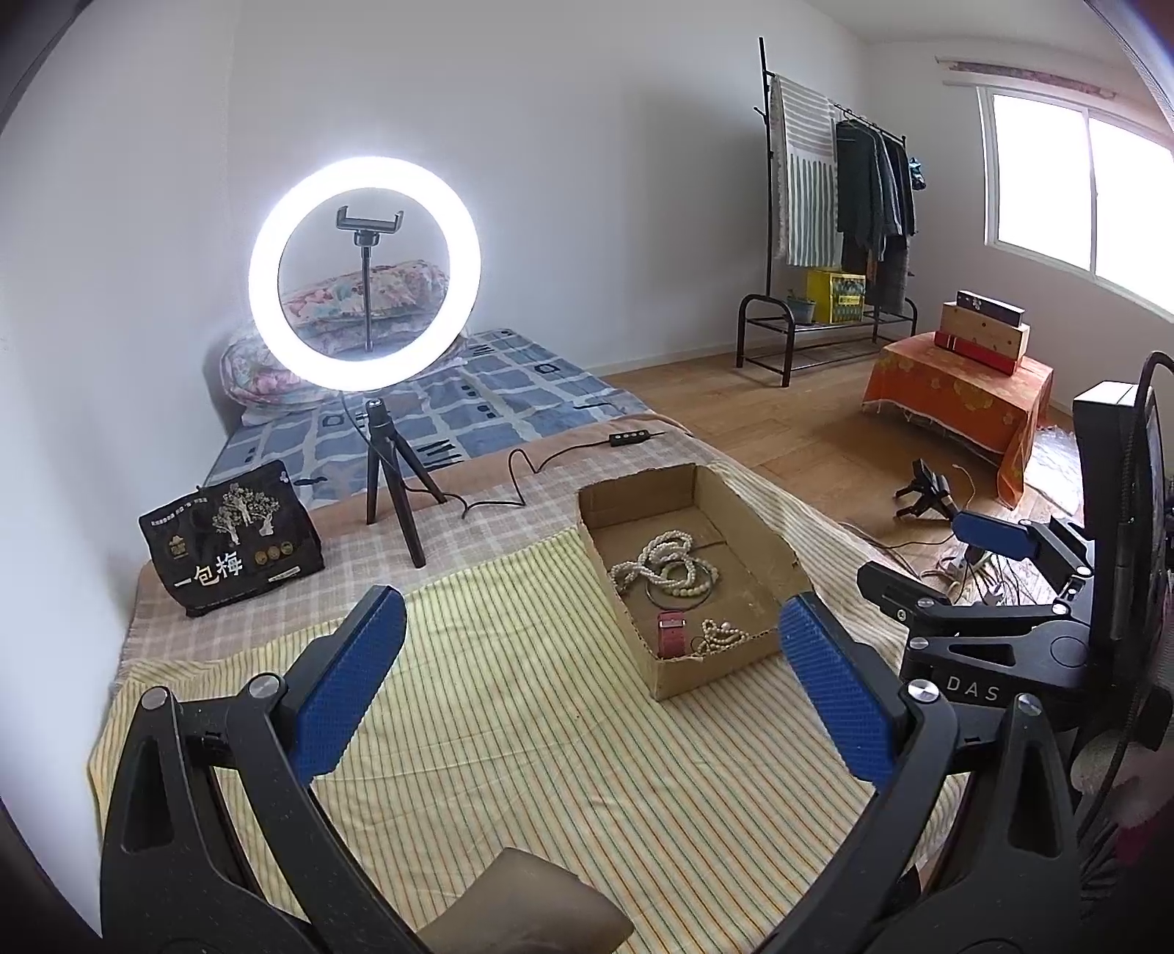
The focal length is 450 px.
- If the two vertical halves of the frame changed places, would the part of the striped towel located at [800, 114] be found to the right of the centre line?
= no
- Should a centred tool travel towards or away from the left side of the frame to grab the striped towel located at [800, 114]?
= away from
